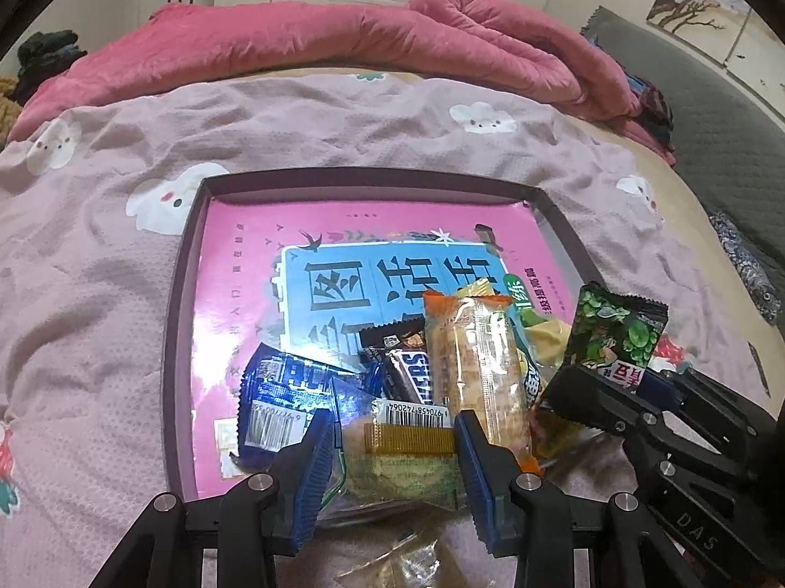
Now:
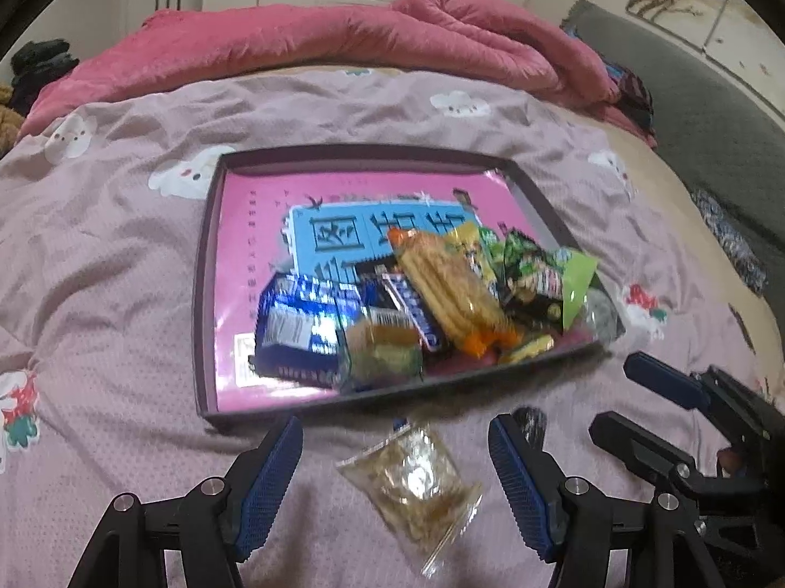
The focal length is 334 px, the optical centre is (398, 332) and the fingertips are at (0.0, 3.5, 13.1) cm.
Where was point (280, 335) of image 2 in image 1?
[265, 438]
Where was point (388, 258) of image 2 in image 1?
[400, 324]
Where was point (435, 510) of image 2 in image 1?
out of view
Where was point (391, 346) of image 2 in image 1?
[401, 457]
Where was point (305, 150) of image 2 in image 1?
[304, 174]
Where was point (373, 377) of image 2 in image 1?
[376, 495]
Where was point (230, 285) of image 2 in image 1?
[209, 351]
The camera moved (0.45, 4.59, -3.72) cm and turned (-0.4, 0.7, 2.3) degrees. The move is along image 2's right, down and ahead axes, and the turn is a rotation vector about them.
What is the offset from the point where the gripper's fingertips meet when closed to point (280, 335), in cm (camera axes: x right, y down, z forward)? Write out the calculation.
In image 1: (265, 438)
Lens distortion: too large to triangulate
Estimated depth ≈ 16.9 cm
Right of the camera ≈ -6.2 cm
Down from the camera ≈ 0.2 cm
From the fingertips = (right, down, depth) − fingertips = (-6.2, 0.2, 16.9) − (0.0, 3.5, 13.1) = (-6.2, -3.3, 3.8) cm
If I closed now, would that point be between the fingertips? no
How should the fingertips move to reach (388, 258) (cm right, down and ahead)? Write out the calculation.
In image 1: (400, 324)
Lens distortion: small
Without the rotation = (400, 324) rotated by (0.4, -0.7, -2.3) degrees = (396, 322)
Shift in y = 322 − 258 = 64 px
Pixels from centre = 322 − 332 = -10 px
Depth = (focal length × move down − pixels from centre × move ahead) ÷ shift = (334 × 4.59 − (-10) × (-3.72)) ÷ 64 = (1533.06 − 37.2) ÷ 64 = 1495.86 ÷ 64 = 23.4 cm
Right of the camera = (x − centre x) × depth ÷ focal length = (388 − 398) × 23.4 ÷ 334 = -0.7 cm
Down from the camera = (y − centre y) × depth ÷ focal length = (258 − 332) × 23.4 ÷ 334 = -5.2 cm
From the fingertips = (right, down, depth) − fingertips = (-0.7, -5.2, 23.4) − (0.0, 3.5, 13.1) = (-0.7, -8.7, 10.3) cm
If I closed now, would that point be between the fingertips? no
